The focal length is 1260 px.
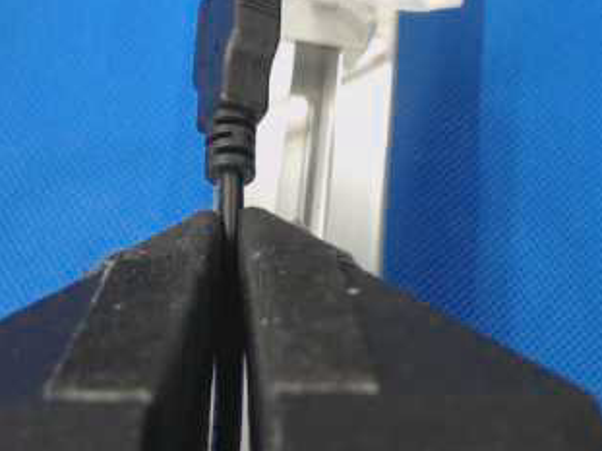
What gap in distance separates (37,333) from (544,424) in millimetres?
44

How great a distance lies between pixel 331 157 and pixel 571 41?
0.072 meters

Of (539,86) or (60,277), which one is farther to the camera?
(539,86)

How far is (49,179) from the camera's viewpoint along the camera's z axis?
24.0 cm

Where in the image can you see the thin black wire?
(240,62)

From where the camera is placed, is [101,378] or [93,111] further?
[93,111]

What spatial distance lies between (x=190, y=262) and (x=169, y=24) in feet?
0.456

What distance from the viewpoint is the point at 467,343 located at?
0.105 m

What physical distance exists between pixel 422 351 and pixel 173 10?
0.558 ft

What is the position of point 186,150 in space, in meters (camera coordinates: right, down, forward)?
(-0.022, -0.015, 0.246)

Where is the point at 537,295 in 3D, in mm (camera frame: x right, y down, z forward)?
(45, 13, 241)

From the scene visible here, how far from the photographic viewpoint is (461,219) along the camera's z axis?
246mm

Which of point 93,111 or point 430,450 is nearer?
point 430,450

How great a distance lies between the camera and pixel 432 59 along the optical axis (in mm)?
260

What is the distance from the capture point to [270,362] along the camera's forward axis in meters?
0.102

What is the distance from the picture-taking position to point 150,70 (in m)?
0.252

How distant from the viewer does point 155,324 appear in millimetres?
110

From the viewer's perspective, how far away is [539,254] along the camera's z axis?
0.245 meters
